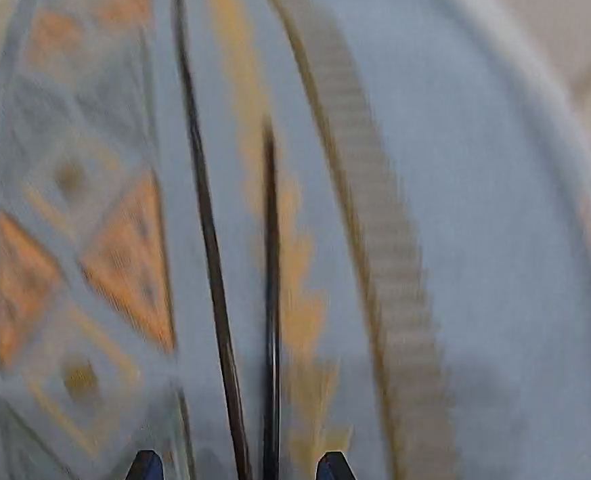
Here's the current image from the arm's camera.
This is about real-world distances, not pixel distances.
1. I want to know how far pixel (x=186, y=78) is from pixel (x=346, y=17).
11.0 centimetres
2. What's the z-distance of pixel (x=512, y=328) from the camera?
17.2 centimetres
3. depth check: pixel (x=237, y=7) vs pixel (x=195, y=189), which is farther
pixel (x=237, y=7)
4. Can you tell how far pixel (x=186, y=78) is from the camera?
21.5 centimetres
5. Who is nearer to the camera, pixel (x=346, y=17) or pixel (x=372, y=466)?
pixel (x=372, y=466)
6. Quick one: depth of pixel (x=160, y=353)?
16.2 centimetres
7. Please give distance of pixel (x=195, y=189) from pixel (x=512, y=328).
15.9 centimetres
